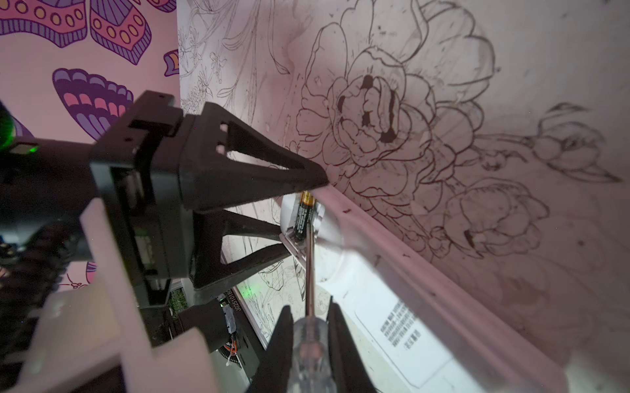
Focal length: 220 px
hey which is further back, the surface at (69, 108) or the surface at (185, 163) surface at (69, 108)
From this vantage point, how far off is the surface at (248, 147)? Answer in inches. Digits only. 5.4
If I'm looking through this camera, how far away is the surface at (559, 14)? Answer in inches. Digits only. 2.6
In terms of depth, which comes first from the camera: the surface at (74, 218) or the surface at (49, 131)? surface at (74, 218)
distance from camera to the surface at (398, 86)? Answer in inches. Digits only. 4.1
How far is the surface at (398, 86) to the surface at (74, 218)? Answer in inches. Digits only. 6.0
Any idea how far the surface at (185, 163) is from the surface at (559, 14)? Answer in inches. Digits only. 5.1
